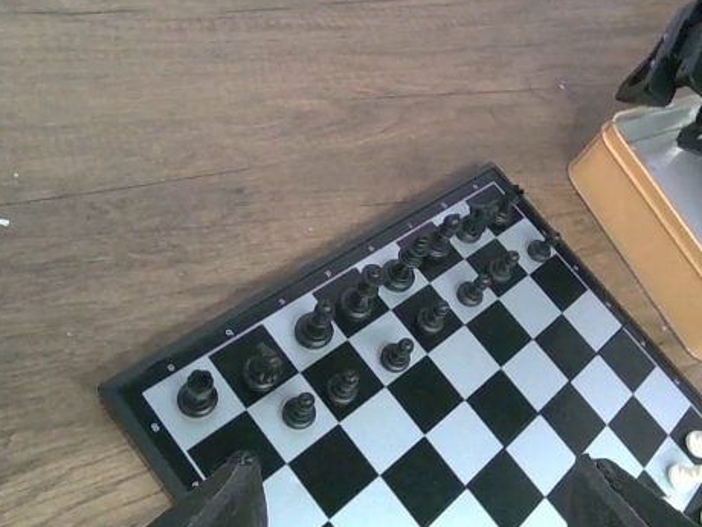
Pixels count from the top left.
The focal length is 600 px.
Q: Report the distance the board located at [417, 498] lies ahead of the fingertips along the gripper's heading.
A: Around 0.145 m.
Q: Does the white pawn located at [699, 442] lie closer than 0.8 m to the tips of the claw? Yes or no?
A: Yes.
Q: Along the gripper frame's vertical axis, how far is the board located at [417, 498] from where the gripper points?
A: Down by 0.145 m.
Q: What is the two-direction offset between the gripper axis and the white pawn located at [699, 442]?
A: Right by 0.170 m, down by 0.168 m.
